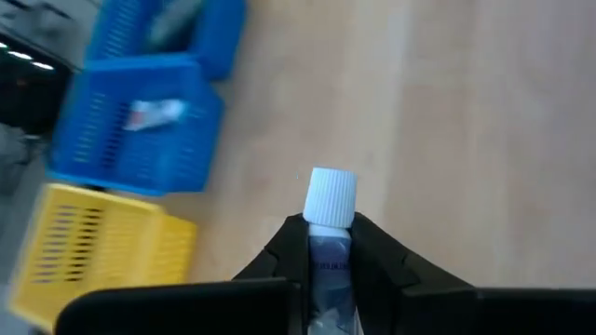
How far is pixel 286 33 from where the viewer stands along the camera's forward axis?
0.938ft

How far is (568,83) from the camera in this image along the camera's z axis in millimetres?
186

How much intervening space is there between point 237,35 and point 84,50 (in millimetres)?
2373

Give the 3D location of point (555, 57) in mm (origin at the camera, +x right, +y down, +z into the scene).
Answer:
(164, -73, 192)

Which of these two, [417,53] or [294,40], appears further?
[294,40]

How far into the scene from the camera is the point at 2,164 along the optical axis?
6.988 ft

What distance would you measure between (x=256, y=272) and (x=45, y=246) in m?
0.320

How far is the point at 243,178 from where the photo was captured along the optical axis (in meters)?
0.267

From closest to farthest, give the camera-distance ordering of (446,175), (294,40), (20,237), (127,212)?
(446,175)
(294,40)
(127,212)
(20,237)

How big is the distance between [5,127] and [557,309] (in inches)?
122.66

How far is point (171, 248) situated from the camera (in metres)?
0.240

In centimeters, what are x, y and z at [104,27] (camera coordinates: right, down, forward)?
(-20.5, -15.0, 31.3)

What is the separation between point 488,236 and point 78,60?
8.597ft

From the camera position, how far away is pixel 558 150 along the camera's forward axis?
181 mm

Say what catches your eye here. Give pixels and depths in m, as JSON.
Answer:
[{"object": "small white-capped tube", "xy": [330, 228], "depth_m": 0.089}]

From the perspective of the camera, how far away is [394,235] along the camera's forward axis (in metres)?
0.207

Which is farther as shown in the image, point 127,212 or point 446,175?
point 127,212

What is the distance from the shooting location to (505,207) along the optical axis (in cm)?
18.5
